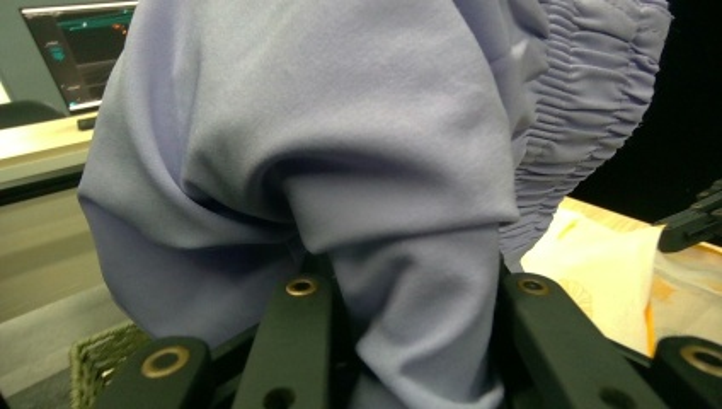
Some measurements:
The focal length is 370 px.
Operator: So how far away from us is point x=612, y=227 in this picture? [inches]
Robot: 24.0 inches
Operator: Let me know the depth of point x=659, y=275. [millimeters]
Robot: 500 millimeters
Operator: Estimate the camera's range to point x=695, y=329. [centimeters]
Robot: 41.8 centimeters
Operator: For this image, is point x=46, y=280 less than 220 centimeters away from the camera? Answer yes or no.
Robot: yes
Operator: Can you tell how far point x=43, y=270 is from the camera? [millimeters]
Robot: 1132 millimeters
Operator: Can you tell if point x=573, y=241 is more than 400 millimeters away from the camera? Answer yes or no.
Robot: yes
